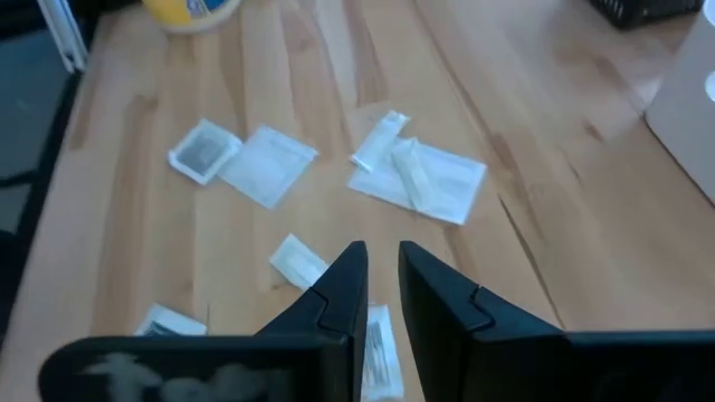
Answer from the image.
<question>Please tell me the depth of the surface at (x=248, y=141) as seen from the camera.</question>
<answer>Approx. 12.3 inches</answer>
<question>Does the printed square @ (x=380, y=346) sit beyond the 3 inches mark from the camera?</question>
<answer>Yes</answer>
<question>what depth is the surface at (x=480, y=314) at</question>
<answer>Approx. 2.5 inches</answer>
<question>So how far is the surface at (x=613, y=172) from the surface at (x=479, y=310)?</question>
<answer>Approx. 9.4 inches</answer>
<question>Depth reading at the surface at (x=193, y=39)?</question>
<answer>Approx. 15.9 inches</answer>
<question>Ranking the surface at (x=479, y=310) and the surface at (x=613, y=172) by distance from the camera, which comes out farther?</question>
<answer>The surface at (x=613, y=172)</answer>
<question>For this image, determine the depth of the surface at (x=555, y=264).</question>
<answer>Approx. 8.7 inches</answer>
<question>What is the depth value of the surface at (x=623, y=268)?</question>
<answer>Approx. 8.4 inches</answer>
